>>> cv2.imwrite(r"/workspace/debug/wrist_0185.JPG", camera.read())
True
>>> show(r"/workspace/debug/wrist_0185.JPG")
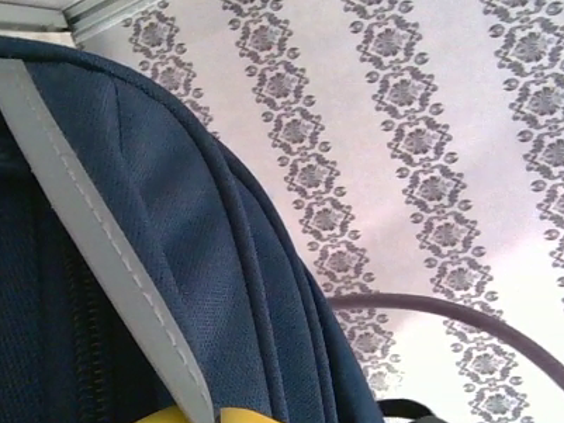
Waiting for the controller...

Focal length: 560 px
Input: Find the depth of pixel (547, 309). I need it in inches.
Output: 27.6 inches
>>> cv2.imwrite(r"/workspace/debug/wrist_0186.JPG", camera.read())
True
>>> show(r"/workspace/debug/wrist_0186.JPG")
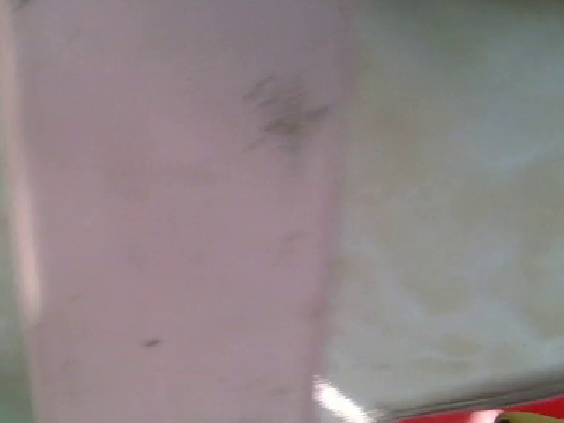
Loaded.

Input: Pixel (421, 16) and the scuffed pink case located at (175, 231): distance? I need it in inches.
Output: 3.6 inches
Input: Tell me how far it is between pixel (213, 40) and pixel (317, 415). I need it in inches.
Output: 5.5 inches
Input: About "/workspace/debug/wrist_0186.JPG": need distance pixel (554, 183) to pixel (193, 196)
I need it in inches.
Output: 4.4 inches
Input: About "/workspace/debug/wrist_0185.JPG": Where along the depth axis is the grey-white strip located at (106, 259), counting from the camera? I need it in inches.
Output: 3.4 inches
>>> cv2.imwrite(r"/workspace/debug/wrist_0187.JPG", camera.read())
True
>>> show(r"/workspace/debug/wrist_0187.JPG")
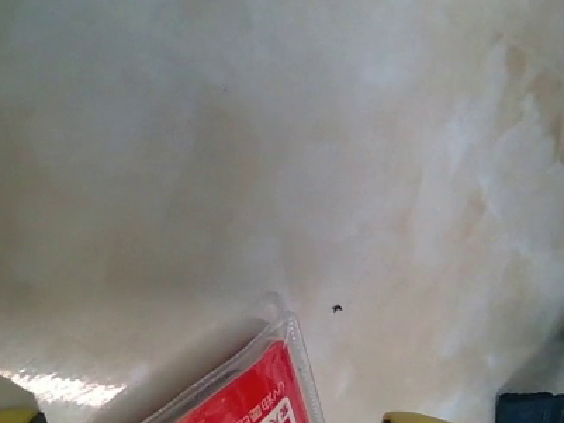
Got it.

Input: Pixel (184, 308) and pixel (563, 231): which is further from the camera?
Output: pixel (563, 231)
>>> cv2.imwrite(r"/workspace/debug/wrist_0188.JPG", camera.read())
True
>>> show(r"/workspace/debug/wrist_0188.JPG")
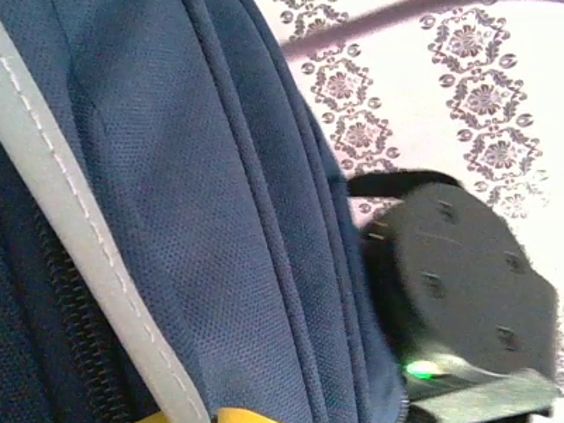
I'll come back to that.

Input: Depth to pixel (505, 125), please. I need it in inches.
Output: 22.5 inches
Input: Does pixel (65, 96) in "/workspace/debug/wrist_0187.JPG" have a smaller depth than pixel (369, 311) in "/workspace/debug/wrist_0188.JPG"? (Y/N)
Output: Y
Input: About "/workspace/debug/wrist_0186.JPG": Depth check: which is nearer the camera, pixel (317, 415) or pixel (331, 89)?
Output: pixel (331, 89)
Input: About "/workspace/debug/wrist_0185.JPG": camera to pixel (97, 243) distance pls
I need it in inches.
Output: 3.5 inches
